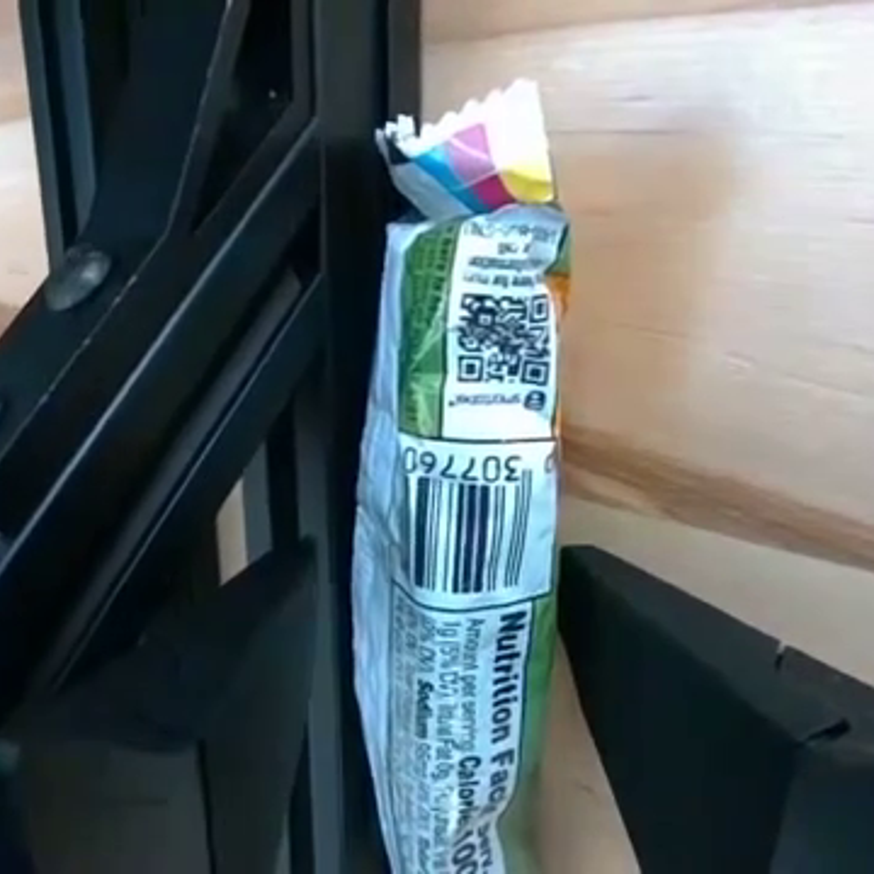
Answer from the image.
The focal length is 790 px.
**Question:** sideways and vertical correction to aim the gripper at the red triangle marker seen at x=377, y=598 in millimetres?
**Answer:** No red triangle marker in this image.

**Question:** The distance from the gripper fingertips to the black frame rail seen at x=190, y=365 is what in millimetres? Leave out the unit.
**Answer:** 46

**Question:** Locate the granola bar with one point.
**Answer:** x=460, y=489

